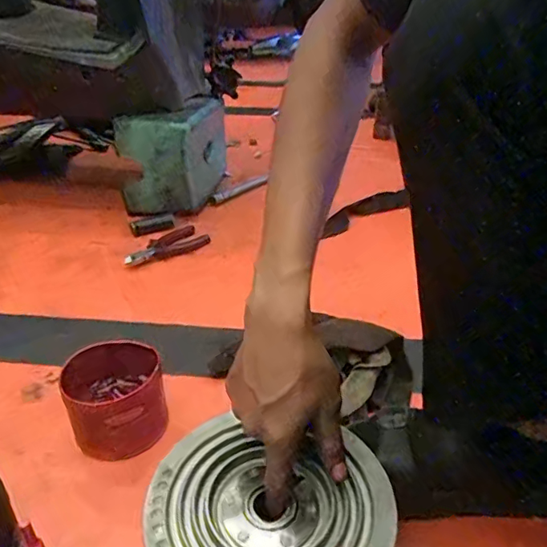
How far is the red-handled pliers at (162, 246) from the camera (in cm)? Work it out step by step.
Edges: (124, 264), (208, 234)
Physical span across the line of sight ~ 15.4 cm
Span in the image = sqrt((208 - 124)**2 + (264 - 234)**2) = 89 px
Focal length ~ 520 px
Distance from the camera = focal length * physical span / span in the image = 520 * 15.4 / 89 = 90.0 cm
